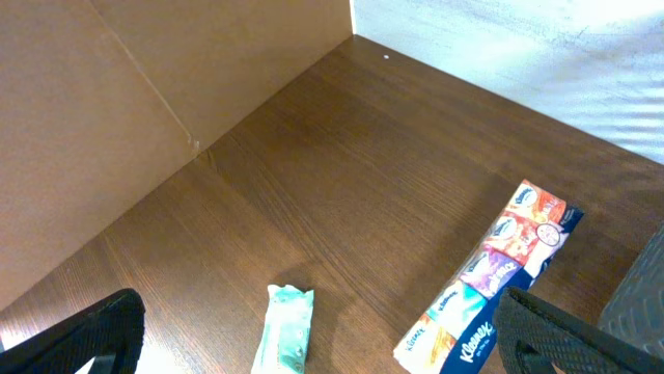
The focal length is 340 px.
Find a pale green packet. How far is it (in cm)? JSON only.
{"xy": [284, 342], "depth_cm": 38.1}
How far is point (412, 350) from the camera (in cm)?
34.2
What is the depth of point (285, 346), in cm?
37.9
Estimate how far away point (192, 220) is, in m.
0.539
